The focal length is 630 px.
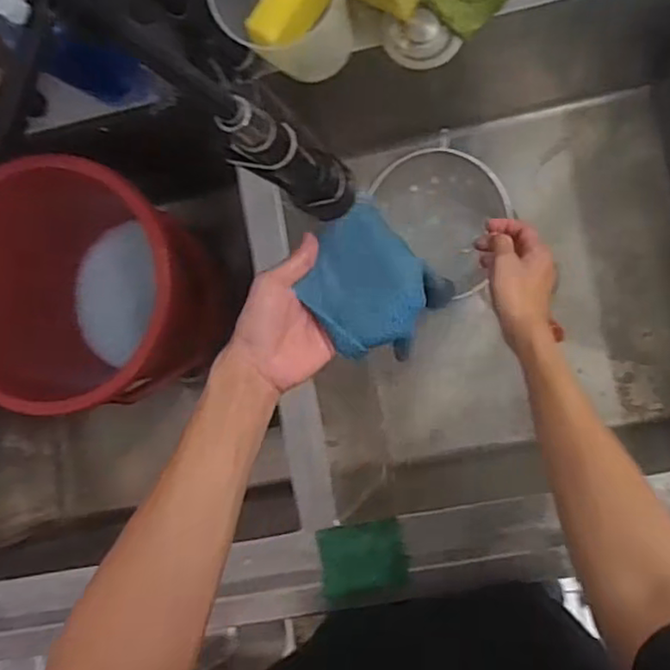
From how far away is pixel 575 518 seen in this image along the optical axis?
452 millimetres

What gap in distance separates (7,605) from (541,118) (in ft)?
2.983

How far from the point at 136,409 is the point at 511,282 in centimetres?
83.1

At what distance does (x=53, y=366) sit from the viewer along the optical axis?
95.8 centimetres

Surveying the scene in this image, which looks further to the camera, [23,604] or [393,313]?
[23,604]

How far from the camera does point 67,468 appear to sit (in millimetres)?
1098

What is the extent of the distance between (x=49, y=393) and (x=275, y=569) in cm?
45.1

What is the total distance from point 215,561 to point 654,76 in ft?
2.656

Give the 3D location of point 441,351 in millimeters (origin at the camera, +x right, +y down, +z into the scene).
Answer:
(169, 25, 954)

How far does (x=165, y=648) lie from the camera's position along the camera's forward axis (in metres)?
0.414

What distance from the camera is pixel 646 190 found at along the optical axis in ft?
2.778

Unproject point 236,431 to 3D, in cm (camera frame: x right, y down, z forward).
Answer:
(-7.0, 7.2, 48.7)

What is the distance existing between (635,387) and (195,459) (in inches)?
26.06

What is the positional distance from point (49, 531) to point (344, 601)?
24.18 inches

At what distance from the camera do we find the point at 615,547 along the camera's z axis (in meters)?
0.419

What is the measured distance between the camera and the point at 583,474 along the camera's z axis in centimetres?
46.0

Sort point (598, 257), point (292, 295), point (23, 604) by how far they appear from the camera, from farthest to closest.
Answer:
point (598, 257) → point (23, 604) → point (292, 295)

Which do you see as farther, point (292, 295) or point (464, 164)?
point (464, 164)

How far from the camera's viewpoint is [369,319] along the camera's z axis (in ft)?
1.749

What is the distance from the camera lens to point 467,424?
0.925 meters

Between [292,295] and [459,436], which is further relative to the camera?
[459,436]

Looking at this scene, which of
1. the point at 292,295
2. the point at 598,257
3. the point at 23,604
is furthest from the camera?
the point at 598,257

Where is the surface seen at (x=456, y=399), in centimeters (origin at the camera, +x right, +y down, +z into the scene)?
(19.0, 9.7, 93.9)
